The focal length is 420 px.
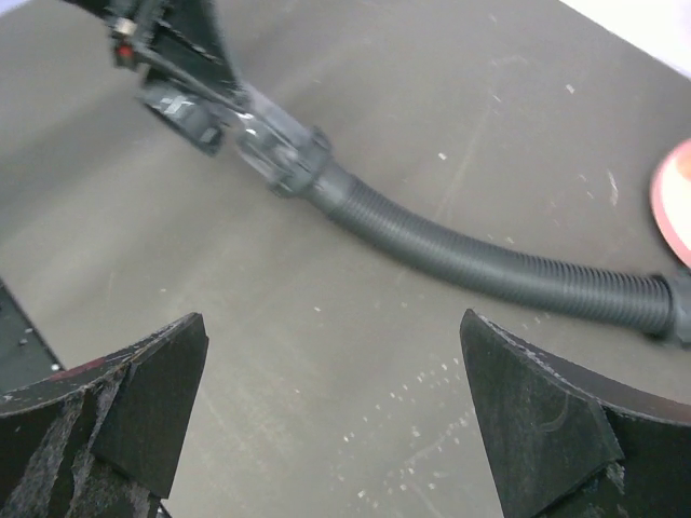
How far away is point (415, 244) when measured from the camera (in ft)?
1.21

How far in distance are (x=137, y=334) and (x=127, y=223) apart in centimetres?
11.3

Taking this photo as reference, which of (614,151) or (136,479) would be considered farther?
(614,151)

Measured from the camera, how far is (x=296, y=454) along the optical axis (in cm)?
33.8

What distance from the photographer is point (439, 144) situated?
45.7cm

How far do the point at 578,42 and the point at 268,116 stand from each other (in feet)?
1.41

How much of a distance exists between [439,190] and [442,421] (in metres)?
0.22

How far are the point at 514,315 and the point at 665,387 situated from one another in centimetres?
13.9

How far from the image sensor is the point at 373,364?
36.6cm

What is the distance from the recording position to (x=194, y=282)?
1.284 ft

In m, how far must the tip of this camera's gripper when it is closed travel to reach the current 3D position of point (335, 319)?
0.23

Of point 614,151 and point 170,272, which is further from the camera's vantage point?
point 614,151

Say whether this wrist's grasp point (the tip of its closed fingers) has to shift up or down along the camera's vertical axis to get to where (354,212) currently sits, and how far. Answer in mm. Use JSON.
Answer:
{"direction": "up", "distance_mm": 64}

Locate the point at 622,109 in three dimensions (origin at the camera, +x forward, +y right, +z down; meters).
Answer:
(0.481, 0.319, -0.176)

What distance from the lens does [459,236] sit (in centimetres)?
37.5

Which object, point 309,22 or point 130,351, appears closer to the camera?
point 130,351

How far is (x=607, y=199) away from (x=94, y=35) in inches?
24.36

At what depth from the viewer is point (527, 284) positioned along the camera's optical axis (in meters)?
0.36

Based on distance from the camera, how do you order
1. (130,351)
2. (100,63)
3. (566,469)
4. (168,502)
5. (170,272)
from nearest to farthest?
(566,469), (130,351), (168,502), (170,272), (100,63)

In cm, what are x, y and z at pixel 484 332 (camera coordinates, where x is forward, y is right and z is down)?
(12.6, 4.1, 2.1)

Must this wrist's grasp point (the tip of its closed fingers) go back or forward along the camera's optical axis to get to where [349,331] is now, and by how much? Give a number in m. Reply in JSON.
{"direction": "forward", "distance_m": 0.227}

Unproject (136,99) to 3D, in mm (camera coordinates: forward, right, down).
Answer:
(471, -235, -183)

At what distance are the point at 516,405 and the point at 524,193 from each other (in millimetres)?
377

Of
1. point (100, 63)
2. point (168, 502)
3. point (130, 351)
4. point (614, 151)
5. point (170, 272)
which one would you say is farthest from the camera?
point (100, 63)

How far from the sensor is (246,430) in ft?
1.13

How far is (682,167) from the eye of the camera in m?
0.41

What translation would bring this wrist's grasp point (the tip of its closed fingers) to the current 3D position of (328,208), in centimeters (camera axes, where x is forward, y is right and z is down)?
(22.3, -1.1, -6.7)
